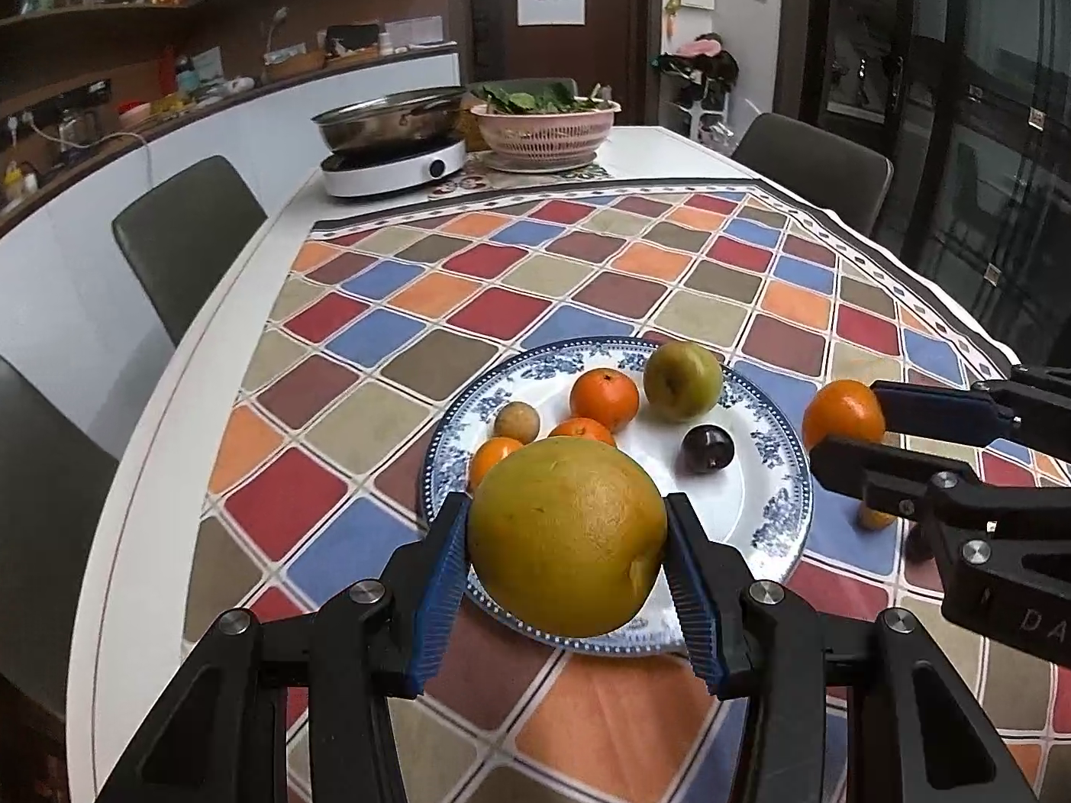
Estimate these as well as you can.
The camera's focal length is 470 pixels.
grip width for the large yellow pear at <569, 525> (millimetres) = 44
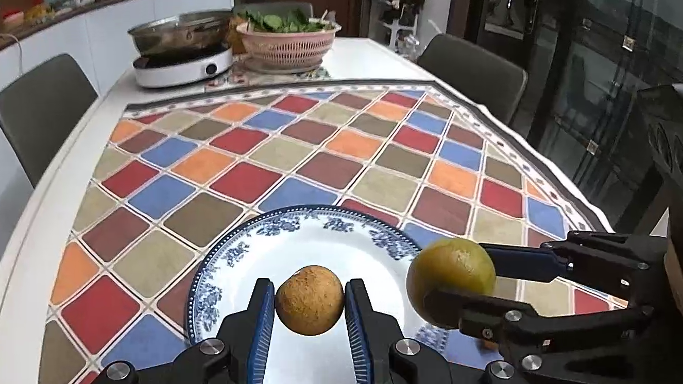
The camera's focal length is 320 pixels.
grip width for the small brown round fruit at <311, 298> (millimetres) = 27
